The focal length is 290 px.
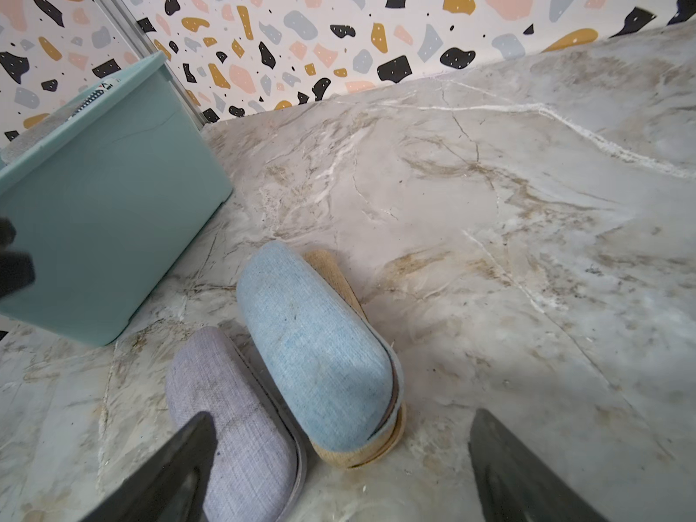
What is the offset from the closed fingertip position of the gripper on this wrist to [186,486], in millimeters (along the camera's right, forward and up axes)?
(-43, -16, -7)

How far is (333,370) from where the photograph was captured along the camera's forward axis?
0.150 m

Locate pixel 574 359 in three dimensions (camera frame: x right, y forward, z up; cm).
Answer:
(13.1, 17.3, -5.3)

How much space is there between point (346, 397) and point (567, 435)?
4.63 inches

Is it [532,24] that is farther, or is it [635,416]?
[532,24]

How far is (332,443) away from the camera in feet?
0.466

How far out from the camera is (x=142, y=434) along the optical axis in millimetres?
251

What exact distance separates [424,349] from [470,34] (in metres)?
0.427

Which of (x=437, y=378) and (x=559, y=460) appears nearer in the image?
(x=559, y=460)

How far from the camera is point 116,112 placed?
296 millimetres

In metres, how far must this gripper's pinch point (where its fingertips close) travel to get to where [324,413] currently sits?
0.055

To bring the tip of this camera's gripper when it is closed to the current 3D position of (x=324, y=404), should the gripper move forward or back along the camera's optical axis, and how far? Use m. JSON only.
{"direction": "forward", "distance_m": 0.051}

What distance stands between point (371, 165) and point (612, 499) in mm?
318

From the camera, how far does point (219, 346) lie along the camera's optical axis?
0.768ft

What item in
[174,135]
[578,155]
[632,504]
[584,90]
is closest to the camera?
[632,504]

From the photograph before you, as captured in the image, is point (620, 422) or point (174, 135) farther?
point (174, 135)

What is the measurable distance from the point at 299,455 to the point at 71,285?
29.1cm

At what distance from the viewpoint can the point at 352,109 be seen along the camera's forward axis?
1.523 feet

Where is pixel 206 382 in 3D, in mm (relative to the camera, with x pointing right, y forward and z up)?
(-104, 212, -83)

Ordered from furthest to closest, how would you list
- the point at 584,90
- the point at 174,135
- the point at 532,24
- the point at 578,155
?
the point at 532,24 → the point at 174,135 → the point at 584,90 → the point at 578,155

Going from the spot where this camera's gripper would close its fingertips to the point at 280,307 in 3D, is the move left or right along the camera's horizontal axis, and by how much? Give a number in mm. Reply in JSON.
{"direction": "left", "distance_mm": 43}

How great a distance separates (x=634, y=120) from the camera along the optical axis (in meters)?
0.255

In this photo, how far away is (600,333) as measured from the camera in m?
0.175

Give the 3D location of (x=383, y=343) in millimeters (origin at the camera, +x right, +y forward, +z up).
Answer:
(19, 158, -41)

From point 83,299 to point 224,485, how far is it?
0.262m

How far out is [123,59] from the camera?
60.6 centimetres

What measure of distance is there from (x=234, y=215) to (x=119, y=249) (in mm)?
137
